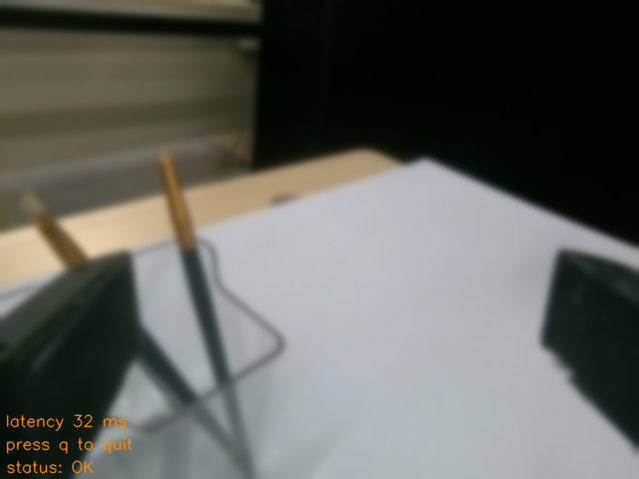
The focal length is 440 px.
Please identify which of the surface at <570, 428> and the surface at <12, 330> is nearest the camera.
the surface at <12, 330>
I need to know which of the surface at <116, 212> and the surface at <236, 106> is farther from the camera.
the surface at <236, 106>
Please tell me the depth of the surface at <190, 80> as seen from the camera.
roughly 63.0 inches
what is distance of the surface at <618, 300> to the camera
roughly 3.1 inches
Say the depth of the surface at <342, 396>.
roughly 9.8 inches
